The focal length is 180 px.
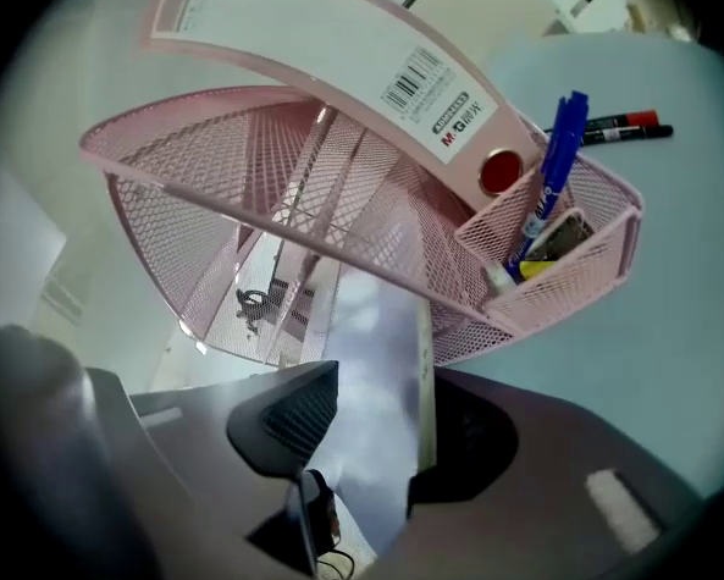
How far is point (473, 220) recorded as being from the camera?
99 mm

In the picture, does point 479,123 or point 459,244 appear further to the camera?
point 459,244

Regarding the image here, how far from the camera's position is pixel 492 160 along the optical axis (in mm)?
72

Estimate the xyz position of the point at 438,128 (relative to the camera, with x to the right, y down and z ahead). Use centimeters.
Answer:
(3.7, -7.7, 6.5)

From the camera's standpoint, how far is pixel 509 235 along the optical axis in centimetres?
10.3

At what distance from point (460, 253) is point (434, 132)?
71 millimetres

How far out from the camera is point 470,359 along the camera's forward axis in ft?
0.490

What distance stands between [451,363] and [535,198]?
15.4 cm

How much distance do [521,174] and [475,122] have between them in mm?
44

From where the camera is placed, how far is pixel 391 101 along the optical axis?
5.8 centimetres

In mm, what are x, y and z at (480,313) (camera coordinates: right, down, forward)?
(58, 12, 81)

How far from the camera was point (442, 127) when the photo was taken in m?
0.064

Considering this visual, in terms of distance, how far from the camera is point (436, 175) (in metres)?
0.086

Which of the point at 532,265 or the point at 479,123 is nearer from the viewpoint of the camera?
the point at 479,123

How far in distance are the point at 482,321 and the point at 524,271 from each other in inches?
2.57

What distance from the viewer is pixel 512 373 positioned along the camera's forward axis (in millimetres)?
113

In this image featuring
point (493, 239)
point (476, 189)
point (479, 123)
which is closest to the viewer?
point (479, 123)
